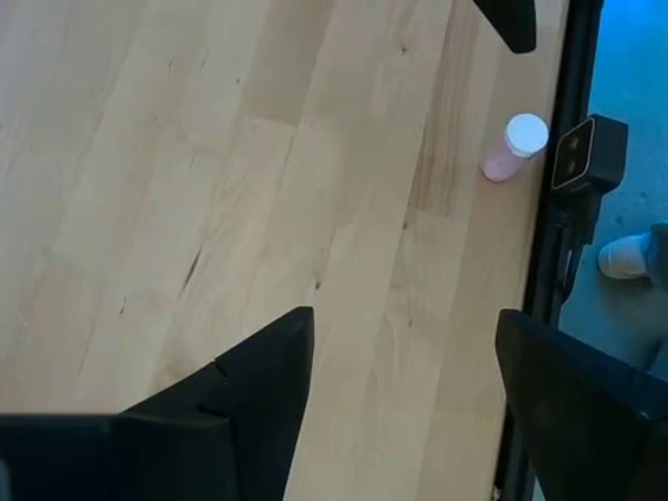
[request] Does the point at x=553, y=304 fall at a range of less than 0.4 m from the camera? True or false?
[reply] True
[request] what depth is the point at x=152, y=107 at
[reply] ~346 mm
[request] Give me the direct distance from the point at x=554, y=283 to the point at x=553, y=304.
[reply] ~16 mm
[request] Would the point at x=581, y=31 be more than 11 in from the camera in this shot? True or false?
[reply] True
